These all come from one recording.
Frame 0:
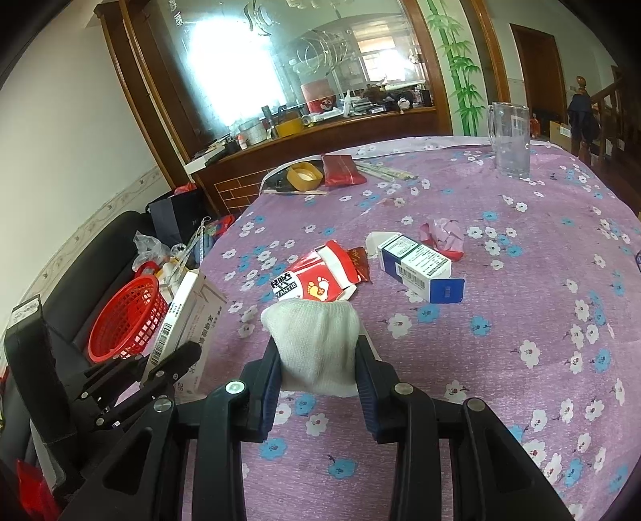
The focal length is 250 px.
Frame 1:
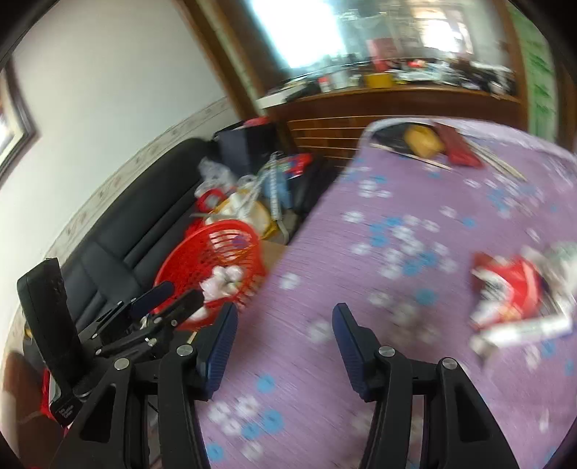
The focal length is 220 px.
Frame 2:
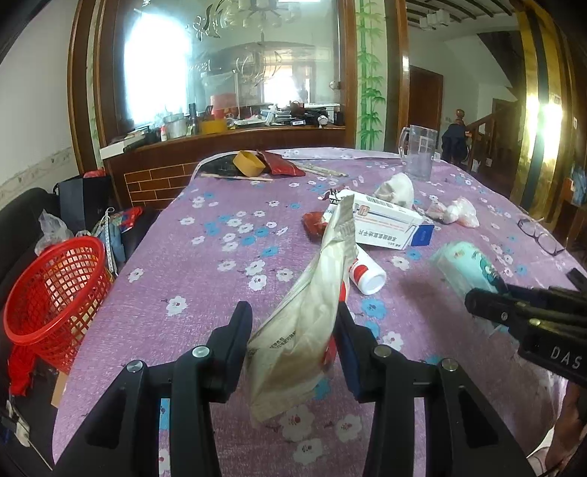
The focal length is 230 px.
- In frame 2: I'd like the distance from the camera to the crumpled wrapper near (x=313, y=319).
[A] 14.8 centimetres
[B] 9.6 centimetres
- [B] 9.6 centimetres
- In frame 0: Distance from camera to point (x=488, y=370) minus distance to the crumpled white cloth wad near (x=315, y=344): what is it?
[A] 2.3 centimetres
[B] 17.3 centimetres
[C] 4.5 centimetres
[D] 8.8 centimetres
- [C] 4.5 centimetres
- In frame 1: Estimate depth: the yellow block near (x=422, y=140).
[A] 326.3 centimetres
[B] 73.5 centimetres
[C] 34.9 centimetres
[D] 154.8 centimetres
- [C] 34.9 centimetres
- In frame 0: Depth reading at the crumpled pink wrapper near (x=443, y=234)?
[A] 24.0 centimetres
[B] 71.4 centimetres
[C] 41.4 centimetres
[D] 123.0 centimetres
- [A] 24.0 centimetres
